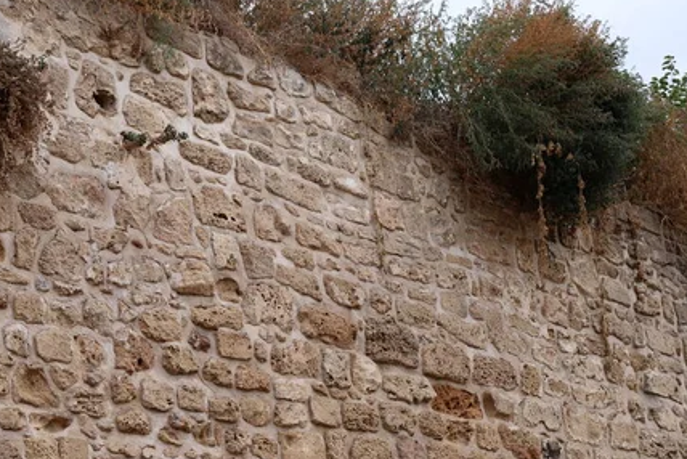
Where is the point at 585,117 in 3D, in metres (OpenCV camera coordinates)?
(1.25, -0.58, 7.46)

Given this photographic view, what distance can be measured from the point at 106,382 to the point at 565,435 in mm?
2802

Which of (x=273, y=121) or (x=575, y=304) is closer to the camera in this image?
(x=273, y=121)

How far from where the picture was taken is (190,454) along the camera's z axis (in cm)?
555

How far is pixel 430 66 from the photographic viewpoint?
7.40m

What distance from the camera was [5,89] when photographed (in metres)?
5.26

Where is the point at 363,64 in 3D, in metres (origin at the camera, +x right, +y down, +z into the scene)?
(0.10, -0.83, 7.22)

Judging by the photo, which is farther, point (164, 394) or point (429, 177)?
point (429, 177)

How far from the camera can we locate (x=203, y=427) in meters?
5.64

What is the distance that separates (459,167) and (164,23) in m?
1.89

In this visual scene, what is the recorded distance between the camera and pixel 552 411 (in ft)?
23.8

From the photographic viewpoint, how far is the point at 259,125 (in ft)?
21.0

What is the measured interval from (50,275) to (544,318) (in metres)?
3.03

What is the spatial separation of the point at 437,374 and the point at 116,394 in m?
1.85

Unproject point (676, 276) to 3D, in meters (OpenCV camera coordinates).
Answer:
(1.98, 0.28, 8.52)

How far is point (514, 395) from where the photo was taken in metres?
7.06

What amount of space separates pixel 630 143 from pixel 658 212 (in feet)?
3.72

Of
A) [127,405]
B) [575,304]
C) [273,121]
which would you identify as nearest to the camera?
[127,405]

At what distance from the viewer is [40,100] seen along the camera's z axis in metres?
5.39

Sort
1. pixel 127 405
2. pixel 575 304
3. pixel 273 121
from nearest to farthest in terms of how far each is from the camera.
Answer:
pixel 127 405 < pixel 273 121 < pixel 575 304

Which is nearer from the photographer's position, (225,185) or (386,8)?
(225,185)

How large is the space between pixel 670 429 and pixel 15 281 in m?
4.16

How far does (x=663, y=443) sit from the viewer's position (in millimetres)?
7884
